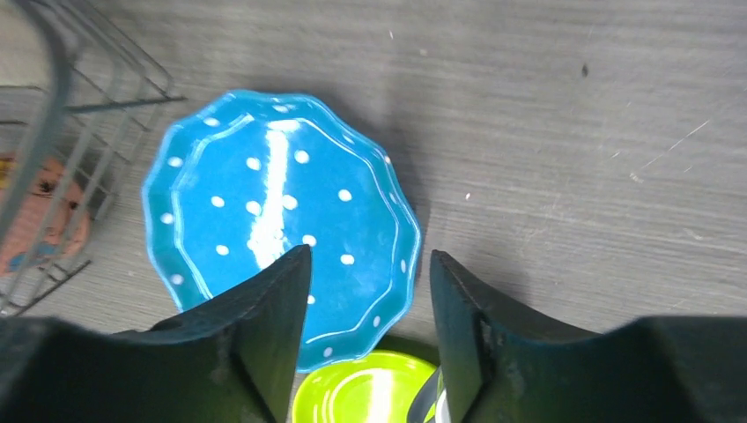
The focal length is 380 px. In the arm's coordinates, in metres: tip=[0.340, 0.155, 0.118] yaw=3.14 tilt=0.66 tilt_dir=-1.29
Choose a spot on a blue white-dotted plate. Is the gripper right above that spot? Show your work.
Blue white-dotted plate: pixel (268, 181)
Going straight down, the gripper lands at: (400, 207)
Error right in the picture ~ -0.092 m
Error up in the picture ~ 0.011 m
Picture right, in the arm's axes = (cos(yaw), sin(yaw)) = (cos(3.14), sin(3.14)) = (-1.000, 0.002)
Picture up, in the arm's axes = (-sin(yaw), cos(yaw)) = (-0.002, -1.000)
Move = error right * picture right + error up * picture up = -0.092 * (-1.000, 0.002) + 0.011 * (-0.002, -1.000) = (0.092, -0.011) m
Target = tip + move = (0.340, 0.155) + (0.092, -0.011) = (0.432, 0.144) m
Distance to move = sqrt(0.092**2 + (-0.011)**2) = 0.093 m
Lined up (within 0.02 m)? 0.093 >= 0.02, so no
